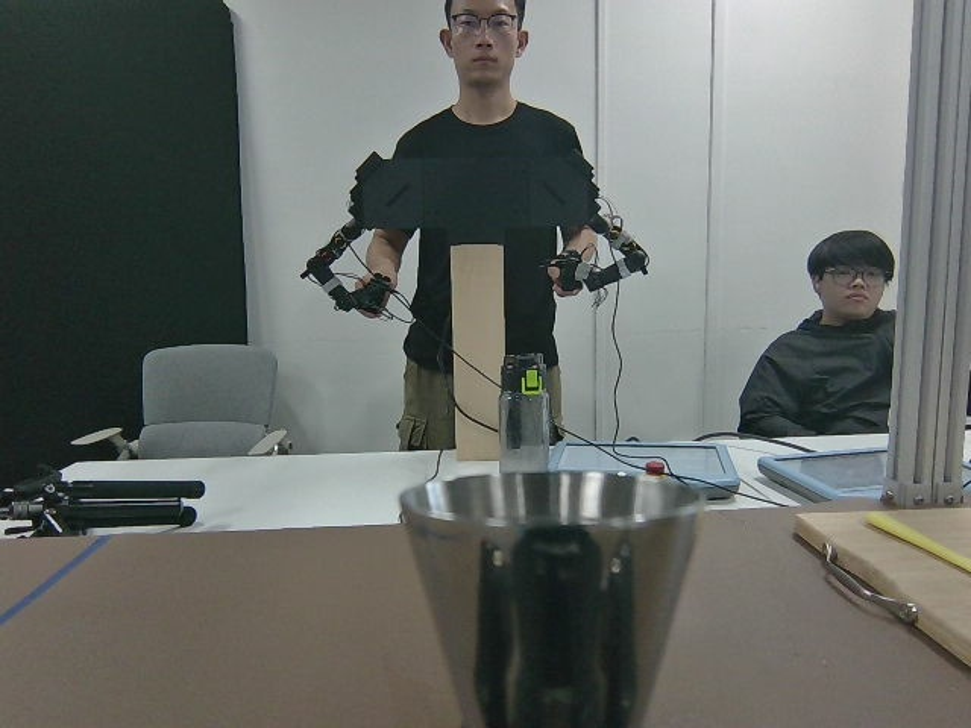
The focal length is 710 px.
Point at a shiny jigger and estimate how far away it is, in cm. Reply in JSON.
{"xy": [551, 569], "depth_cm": 22.9}
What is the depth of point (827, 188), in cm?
264.8
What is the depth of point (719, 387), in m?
2.72
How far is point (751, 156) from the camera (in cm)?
260.1
